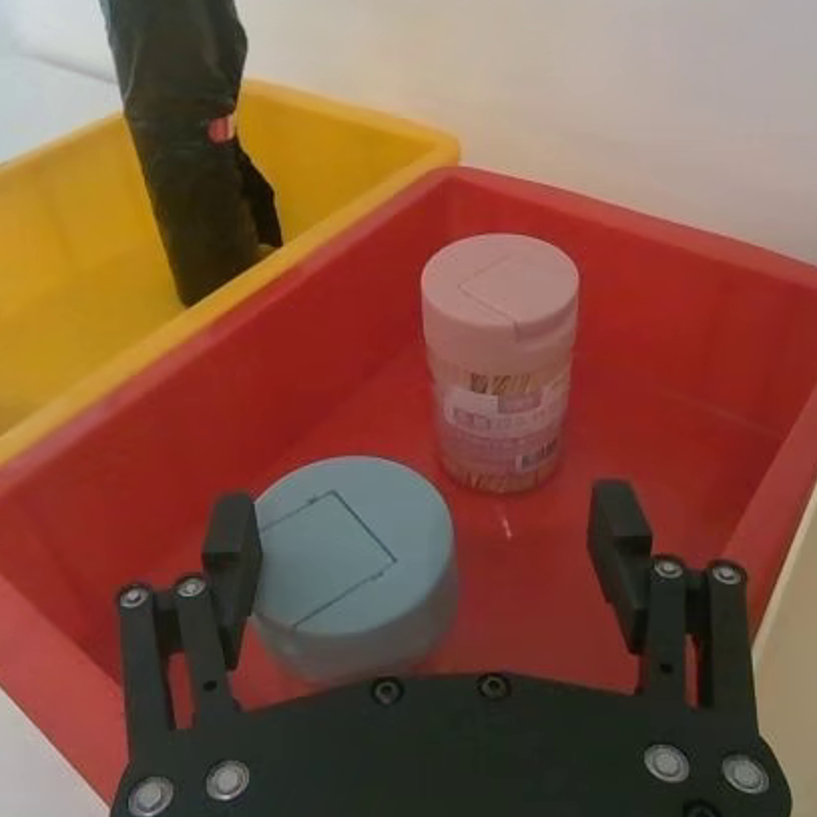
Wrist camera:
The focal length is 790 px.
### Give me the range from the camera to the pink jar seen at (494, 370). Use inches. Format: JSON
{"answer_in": 9.5}

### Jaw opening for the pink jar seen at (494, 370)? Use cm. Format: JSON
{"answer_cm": 4.5}

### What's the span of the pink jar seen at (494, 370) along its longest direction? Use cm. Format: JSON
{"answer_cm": 9.0}

